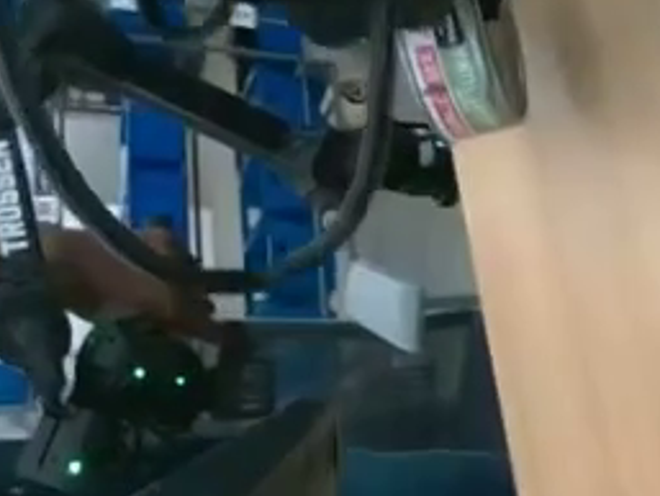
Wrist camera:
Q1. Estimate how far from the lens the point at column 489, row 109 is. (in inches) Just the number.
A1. 12.9

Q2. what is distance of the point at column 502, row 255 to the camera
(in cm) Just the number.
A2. 42.6

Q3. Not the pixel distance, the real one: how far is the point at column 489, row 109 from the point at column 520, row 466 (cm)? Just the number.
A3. 18.1

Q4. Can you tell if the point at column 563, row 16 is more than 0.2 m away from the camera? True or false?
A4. true

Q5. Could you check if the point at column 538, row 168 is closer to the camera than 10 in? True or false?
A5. false

